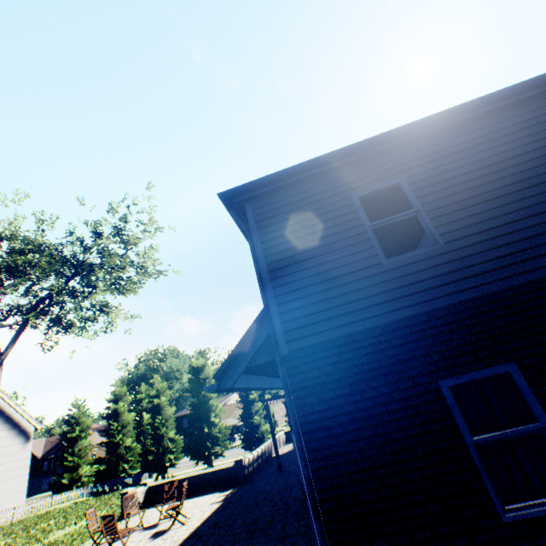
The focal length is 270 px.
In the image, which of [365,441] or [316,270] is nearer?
[365,441]

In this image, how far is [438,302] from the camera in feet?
14.0

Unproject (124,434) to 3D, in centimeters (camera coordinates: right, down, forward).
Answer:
(-1707, 1853, 3130)

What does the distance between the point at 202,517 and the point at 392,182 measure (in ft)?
39.1

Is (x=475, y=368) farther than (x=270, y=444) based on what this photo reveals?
No

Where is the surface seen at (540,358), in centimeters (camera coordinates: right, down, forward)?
(364, 117, 371)

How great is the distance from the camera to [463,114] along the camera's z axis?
16.8 ft

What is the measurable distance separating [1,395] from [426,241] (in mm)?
31741

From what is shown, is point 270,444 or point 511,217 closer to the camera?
point 511,217

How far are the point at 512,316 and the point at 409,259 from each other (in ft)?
5.21

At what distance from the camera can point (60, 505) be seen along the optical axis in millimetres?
21250

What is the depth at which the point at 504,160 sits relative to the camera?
16.1ft

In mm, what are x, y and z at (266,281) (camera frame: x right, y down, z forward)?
(-119, 150, 5066)

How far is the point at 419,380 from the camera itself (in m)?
3.94

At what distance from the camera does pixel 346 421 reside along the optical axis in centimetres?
396

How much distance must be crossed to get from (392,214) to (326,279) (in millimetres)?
4146

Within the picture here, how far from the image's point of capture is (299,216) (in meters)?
5.46

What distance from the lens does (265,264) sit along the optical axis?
17.1 feet

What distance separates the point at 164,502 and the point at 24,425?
21813 millimetres

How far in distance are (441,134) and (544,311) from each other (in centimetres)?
367

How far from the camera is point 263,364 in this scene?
4.98 m

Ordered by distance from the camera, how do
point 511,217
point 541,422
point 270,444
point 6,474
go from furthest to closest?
point 6,474 → point 270,444 → point 511,217 → point 541,422

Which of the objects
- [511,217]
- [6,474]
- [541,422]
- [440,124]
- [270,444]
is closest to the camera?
[541,422]
